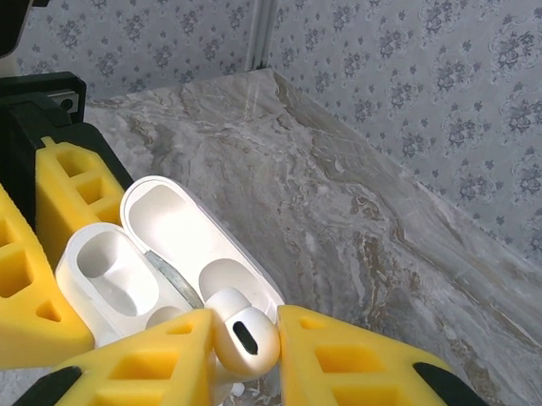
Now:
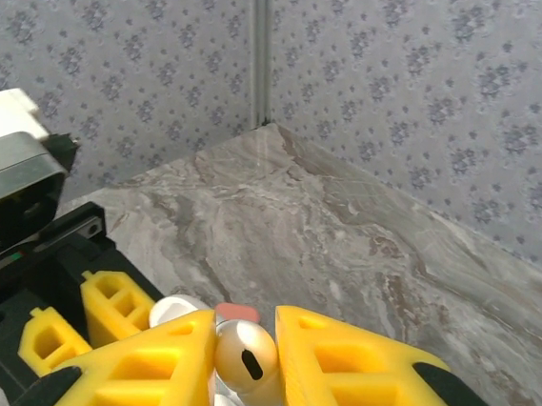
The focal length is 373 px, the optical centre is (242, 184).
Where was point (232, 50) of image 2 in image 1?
out of view
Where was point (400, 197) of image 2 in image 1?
[388, 162]
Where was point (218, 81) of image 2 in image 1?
[218, 10]
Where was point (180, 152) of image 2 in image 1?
[166, 82]
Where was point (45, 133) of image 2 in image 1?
out of view
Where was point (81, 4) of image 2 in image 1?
out of view
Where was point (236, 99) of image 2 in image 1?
[234, 35]
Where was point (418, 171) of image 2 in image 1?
[412, 138]
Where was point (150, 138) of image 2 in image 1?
[135, 60]
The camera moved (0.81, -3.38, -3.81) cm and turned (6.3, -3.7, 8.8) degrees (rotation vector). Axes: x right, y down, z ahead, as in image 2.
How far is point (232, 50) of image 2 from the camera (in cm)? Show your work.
In image 1: out of view, so can't triangulate
Depth: about 83.4 cm
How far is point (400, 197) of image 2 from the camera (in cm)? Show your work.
In image 1: (388, 162)
Lens distortion: small
Without the rotation = (388, 162) rotated by (-6.3, 3.7, -8.8) degrees = (414, 178)
Shift in y = 178 - 197 = -19 px
Pixels from centre = 178 - 184 = -6 px
Depth = (focal length * move down - pixels from centre * move ahead) / shift = (373 * (-3.38) - (-6) * (-3.81)) / (-19) = (-1260.74 - 22.86) / (-19) = -1283.6 / (-19) = 67.6 cm
